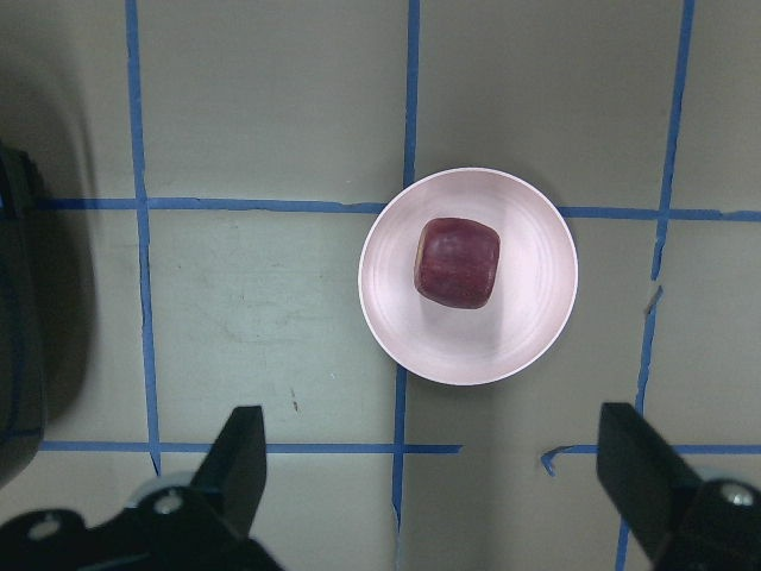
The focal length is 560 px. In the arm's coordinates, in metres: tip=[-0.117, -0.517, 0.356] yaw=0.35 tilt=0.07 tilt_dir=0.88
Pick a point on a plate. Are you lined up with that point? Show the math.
Plate: pixel (450, 345)
Where the gripper would land: (389, 260)
Gap right in the picture ~ 0.056 m
Gap up in the picture ~ -0.081 m
Picture right, in the arm's axes = (cos(yaw), sin(yaw)) = (cos(0.35), sin(0.35)) = (0.939, 0.343)
Picture up, in the arm's axes = (-sin(yaw), cos(yaw)) = (-0.343, 0.939)
Move = gap right * picture right + gap up * picture up = 0.056 * (0.939, 0.343) + (-0.081) * (-0.343, 0.939) = (0.080, -0.057) m
Target = tip + move = (-0.117, -0.517) + (0.080, -0.057) = (-0.037, -0.574) m
Distance to move = sqrt(0.080**2 + (-0.057)**2) = 0.098 m
Lined up (within 0.02 m)? 0.098 >= 0.02, so no
